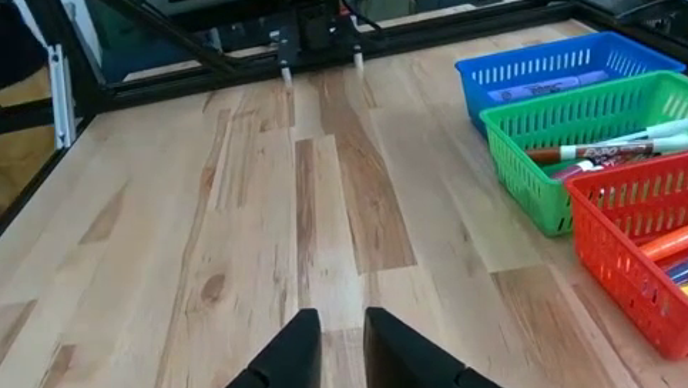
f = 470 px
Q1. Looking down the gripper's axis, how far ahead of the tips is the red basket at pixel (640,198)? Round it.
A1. 19 centimeters.

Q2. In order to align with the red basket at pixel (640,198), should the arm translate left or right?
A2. Right.

